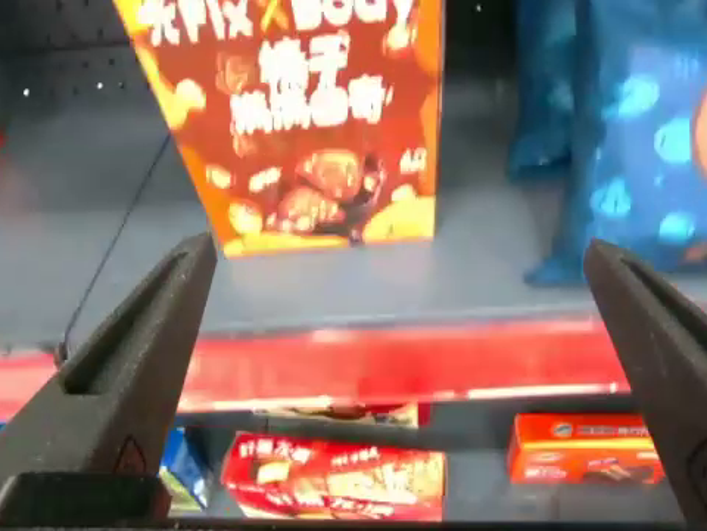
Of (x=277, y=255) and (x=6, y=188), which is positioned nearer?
(x=277, y=255)

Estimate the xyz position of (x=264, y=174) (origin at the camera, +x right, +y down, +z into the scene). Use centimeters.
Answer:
(-4.9, -5.0, 26.6)

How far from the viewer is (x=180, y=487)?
0.55 meters

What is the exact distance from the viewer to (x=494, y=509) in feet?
1.82

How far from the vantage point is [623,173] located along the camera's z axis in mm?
222

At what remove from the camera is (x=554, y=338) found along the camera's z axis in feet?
0.85

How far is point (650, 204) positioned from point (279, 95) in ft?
0.60

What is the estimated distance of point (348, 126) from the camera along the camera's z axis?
248 mm

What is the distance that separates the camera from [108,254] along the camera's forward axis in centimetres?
32.6

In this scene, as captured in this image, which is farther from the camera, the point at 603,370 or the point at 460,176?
the point at 460,176

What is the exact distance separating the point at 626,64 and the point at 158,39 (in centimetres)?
21.3

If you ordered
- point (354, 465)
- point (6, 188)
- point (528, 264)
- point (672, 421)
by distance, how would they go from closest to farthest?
1. point (672, 421)
2. point (528, 264)
3. point (6, 188)
4. point (354, 465)

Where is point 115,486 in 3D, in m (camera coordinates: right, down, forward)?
(-0.030, 0.028, 0.063)

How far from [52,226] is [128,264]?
0.279 feet

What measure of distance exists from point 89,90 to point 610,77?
17.90 inches

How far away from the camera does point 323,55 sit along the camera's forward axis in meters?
0.23

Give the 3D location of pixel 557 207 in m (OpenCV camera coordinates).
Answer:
(0.134, -0.038, 0.311)

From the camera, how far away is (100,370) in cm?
8.1

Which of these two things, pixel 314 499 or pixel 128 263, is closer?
pixel 128 263

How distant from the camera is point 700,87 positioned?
0.678 ft

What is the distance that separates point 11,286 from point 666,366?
14.21 inches

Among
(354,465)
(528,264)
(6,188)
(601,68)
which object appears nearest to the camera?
(601,68)

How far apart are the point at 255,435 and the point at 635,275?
0.50 m
